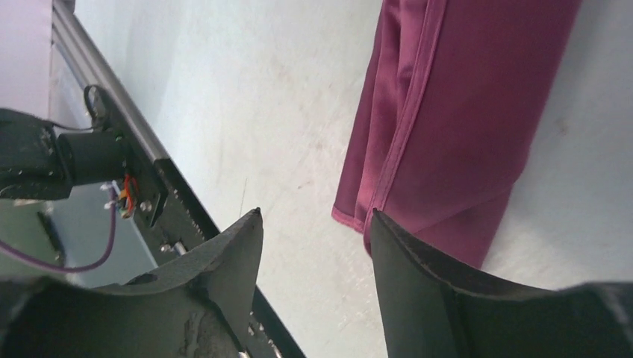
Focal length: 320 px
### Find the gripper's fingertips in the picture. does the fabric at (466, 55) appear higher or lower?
In the picture, the fabric at (466, 55) appears higher than the gripper's fingertips.

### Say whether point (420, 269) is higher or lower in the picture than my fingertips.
Point (420, 269) is lower in the picture.

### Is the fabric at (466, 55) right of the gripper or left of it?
The side of the gripper that the fabric at (466, 55) is on is the right.

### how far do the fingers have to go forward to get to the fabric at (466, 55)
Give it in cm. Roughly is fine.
The axial distance from the jaws to the fabric at (466, 55) is 4 cm.

